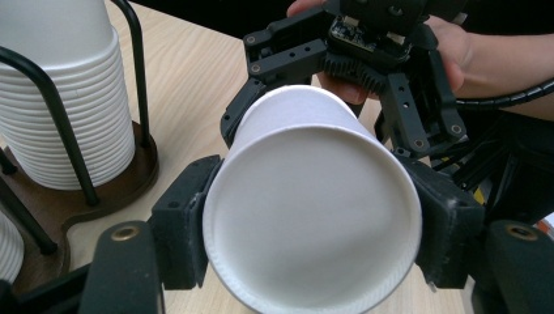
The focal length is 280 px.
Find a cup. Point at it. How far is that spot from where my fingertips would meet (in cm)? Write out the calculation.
Where the fingertips would meet: pixel (301, 175), depth ~ 11.4 cm
Cup: pixel (312, 219), depth ~ 7.1 cm
Ahead = object depth - fingertip depth = 7.1 - 11.4 = -4.3 cm
Right of the fingertips ~ -0.1 cm
Down from the fingertips ~ 0.8 cm
Straight-line distance = sqrt(ahead**2 + right**2 + down**2) = sqrt((-4.3)**2 + (-0.1)**2 + 0.8**2) = 4.4 cm
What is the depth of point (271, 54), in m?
0.177
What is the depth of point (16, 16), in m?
0.123
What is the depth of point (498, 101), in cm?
22.6
